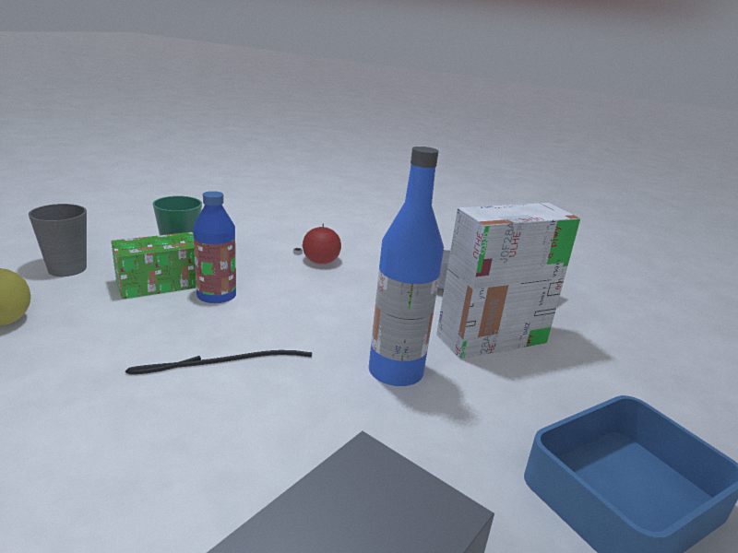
> depth check: the bottle @ (x=408, y=280) beyond the cup @ (x=61, y=237)? Return a boolean.
false
> depth check: the point at (x=715, y=306) beyond the bin @ (x=632, y=478)? Return a boolean.
true
> depth check: the point at (x=32, y=286) beyond the point at (x=274, y=530)? Return a boolean.
true
